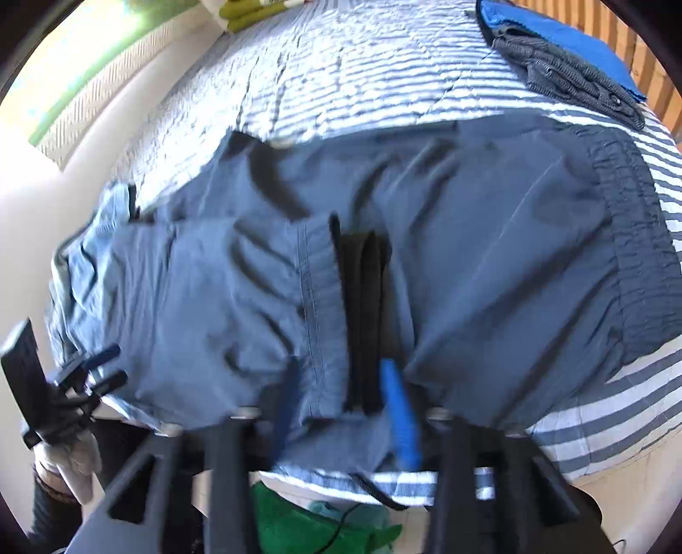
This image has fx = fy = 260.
**Question:** Depth-wise, the point at (217, 115) or the elastic cuff at (315, 298): which comes first? Reply in plain English.
**Answer:** The elastic cuff at (315, 298) is in front.

**Question:** Need the closer of the point at (274, 262) and the pants at (511, 255) to the camera. Reply in plain English.
**Answer:** Going with the pants at (511, 255).

**Question:** What's the distance to the point at (502, 214) from the camera position? [m] Reply in plain English.
**Answer:** Approximately 0.135 metres.

**Question:** How far from the camera would you say the point at (448, 433) is? [m] Reply in plain English.
**Answer:** Somewhere near 0.063 metres.

**Question:** What's the depth of the point at (452, 219) in this frame? [m] Reply in plain English.
**Answer:** Roughly 0.149 metres.

**Question:** The point at (425, 113) is it farther from camera than the point at (261, 435)?
**Answer:** yes

